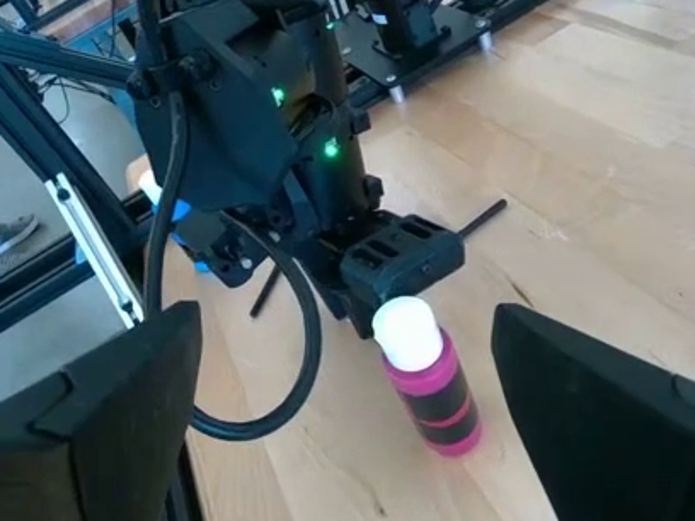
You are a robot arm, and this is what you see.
The distance between the lens and the bottle @ (426, 375) is 24.7 cm.
The lateral shift required before the jaws line up with the white cap @ (402, 322) is 3.3 cm right.
The planar move that aligns the end effector with the bottle @ (426, 375) is 4.5 cm right and 9.1 cm down.
Depth-wise, along the approach, the white cap @ (402, 322) lies in front of the fingers by 11.3 cm.
